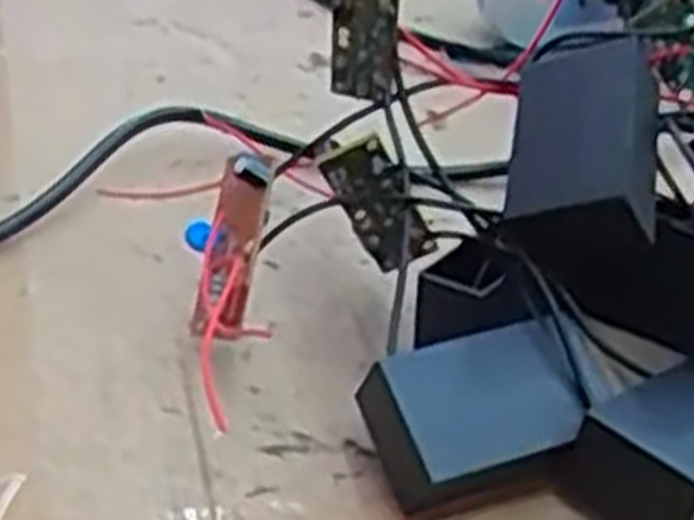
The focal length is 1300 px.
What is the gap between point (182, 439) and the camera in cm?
27.9

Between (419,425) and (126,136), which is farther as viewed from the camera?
(126,136)

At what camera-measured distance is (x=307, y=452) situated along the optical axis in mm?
282

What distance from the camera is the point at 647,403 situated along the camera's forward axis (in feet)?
0.90

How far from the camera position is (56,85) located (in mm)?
429

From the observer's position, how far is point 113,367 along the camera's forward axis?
0.978 feet

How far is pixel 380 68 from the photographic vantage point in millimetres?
313

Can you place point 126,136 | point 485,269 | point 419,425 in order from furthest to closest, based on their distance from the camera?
point 126,136 > point 485,269 > point 419,425

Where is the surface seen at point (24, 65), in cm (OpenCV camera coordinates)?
(-11.1, -6.7, 44.3)

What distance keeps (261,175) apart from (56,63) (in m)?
0.16

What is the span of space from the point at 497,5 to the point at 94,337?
0.23 meters

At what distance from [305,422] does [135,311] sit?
0.06 meters

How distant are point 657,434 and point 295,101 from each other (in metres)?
0.20

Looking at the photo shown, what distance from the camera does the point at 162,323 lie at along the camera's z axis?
0.31m

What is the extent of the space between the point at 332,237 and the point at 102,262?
62 mm

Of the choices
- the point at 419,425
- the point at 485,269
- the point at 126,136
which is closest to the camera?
the point at 419,425

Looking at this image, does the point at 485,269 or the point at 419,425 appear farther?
the point at 485,269

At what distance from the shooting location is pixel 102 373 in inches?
11.69

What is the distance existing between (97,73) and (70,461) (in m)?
0.20

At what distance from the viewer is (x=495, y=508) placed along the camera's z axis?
271mm

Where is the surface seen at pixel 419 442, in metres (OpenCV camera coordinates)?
(0.014, 0.037, 0.263)

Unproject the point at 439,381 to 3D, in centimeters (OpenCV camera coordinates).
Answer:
(1.9, 2.5, 27.1)

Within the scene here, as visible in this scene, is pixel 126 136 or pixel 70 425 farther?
pixel 126 136
